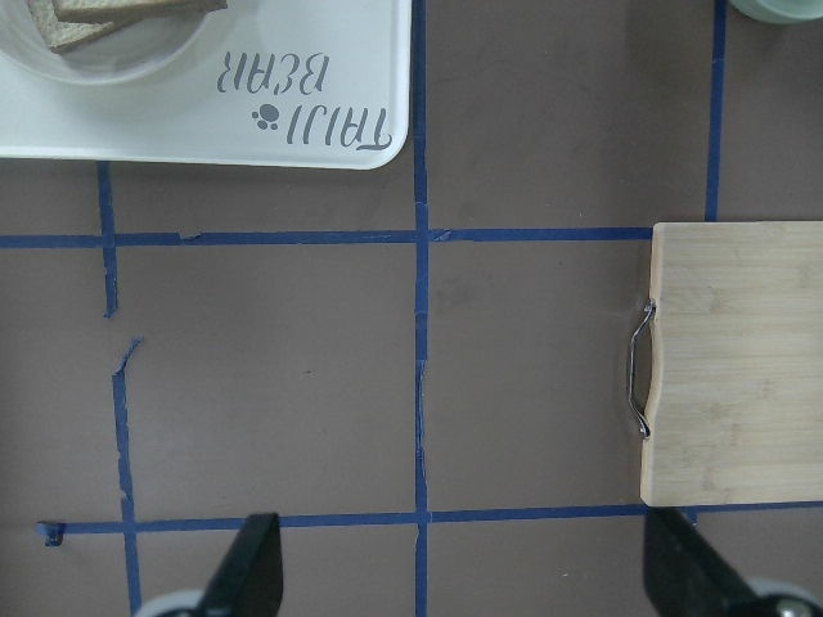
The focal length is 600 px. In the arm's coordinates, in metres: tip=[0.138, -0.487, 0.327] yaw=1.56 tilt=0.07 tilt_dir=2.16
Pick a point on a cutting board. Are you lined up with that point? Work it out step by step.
Cutting board: pixel (736, 392)
Going straight down, the gripper lands at: (408, 350)
Error right in the picture ≈ 0.266 m
Error up in the picture ≈ -0.040 m
Picture right, in the arm's axes = (cos(yaw), sin(yaw)) = (cos(1.56), sin(1.56)) = (0.011, 1.000)
Picture up, in the arm's axes = (-sin(yaw), cos(yaw)) = (-1.000, 0.011)
Move = error right × picture right + error up × picture up = 0.266 × (0.011, 1.000) + (-0.040) × (-1.000, 0.011) = (0.043, 0.266) m
Target = tip + move = (0.138, -0.487) + (0.043, 0.266) = (0.181, -0.221) m
Length of the move = √(0.043² + 0.266²) = 0.269 m
Lined up (within 0.02 m)? 0.269 ≥ 0.02, so no
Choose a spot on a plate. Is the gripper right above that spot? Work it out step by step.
Plate: pixel (138, 50)
Going straight down, the gripper lands at: (408, 350)
Error right in the picture ≈ -0.196 m
Error up in the picture ≈ 0.232 m
Picture right, in the arm's axes = (cos(yaw), sin(yaw)) = (cos(1.56), sin(1.56)) = (0.011, 1.000)
Picture up, in the arm's axes = (-sin(yaw), cos(yaw)) = (-1.000, 0.011)
Move = error right × picture right + error up × picture up = -0.196 × (0.011, 1.000) + 0.232 × (-1.000, 0.011) = (-0.234, -0.193) m
Target = tip + move = (0.138, -0.487) + (-0.234, -0.193) = (-0.096, -0.680) m
Length of the move = √((-0.234)² + (-0.193)²) = 0.303 m
Lined up (within 0.02 m)? 0.303 ≥ 0.02, so no
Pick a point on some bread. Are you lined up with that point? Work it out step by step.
Bread: pixel (61, 37)
Going straight down, the gripper lands at: (408, 350)
Error right in the picture ≈ -0.244 m
Error up in the picture ≈ 0.235 m
Picture right, in the arm's axes = (cos(yaw), sin(yaw)) = (cos(1.56), sin(1.56)) = (0.011, 1.000)
Picture up, in the arm's axes = (-sin(yaw), cos(yaw)) = (-1.000, 0.011)
Move = error right × picture right + error up × picture up = -0.244 × (0.011, 1.000) + 0.235 × (-1.000, 0.011) = (-0.238, -0.241) m
Target = tip + move = (0.138, -0.487) + (-0.238, -0.241) = (-0.100, -0.728) m
Length of the move = √((-0.238)² + (-0.241)²) = 0.339 m
Lined up (within 0.02 m)? 0.339 ≥ 0.02, so no
